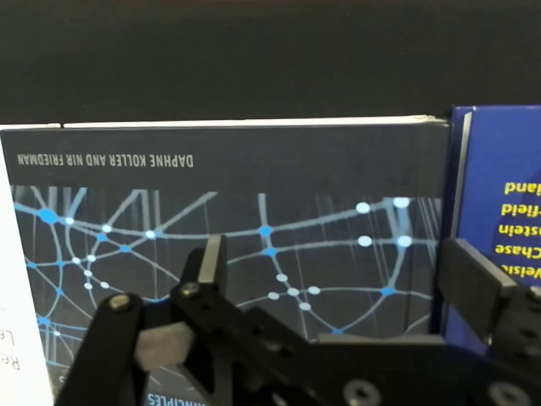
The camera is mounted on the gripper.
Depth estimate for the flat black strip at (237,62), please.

0.203m

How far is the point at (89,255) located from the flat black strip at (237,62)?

0.129m

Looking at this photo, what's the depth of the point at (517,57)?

0.176m

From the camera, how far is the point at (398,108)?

0.192m

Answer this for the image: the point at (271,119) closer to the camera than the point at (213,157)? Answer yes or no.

no

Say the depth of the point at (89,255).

0.203m

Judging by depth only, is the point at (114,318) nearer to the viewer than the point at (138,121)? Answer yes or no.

yes

